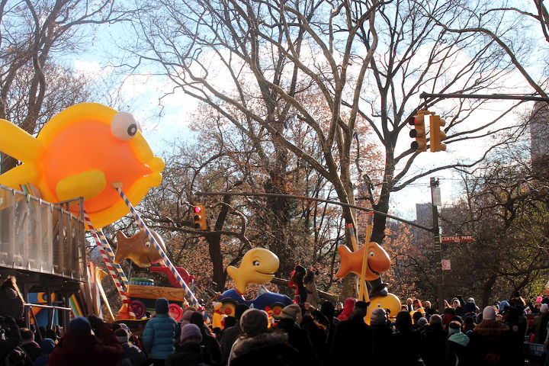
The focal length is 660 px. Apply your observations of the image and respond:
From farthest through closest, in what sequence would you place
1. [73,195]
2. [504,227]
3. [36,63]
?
[504,227]
[36,63]
[73,195]

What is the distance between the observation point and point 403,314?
8703 millimetres

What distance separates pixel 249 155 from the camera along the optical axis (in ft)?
104

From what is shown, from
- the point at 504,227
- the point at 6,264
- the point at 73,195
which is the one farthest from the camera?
the point at 504,227

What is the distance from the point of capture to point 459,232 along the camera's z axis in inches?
1272

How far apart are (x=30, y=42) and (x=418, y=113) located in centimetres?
1712

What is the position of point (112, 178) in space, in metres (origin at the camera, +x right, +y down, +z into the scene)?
(-3.87, -0.10, 15.84)

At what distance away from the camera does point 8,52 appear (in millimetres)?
25625

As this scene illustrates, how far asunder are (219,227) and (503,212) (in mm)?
14501

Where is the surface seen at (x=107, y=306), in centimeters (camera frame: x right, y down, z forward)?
(-446, 332, 1777)

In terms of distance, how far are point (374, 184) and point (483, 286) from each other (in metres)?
11.3

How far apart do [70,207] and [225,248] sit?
22067mm

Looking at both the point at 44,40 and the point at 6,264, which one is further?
the point at 44,40

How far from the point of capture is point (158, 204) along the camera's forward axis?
1302 inches

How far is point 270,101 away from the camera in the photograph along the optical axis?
30.7 metres

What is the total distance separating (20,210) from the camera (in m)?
11.6

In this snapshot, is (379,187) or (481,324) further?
(379,187)

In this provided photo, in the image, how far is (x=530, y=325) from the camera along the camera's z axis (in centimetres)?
1476

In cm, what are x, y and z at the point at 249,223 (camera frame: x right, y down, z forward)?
(-126, 207, 3359)

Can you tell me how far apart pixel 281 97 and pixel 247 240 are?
6607mm

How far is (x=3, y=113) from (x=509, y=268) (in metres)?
25.8

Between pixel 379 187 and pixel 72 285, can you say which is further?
pixel 379 187

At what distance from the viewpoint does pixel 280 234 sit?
102 ft
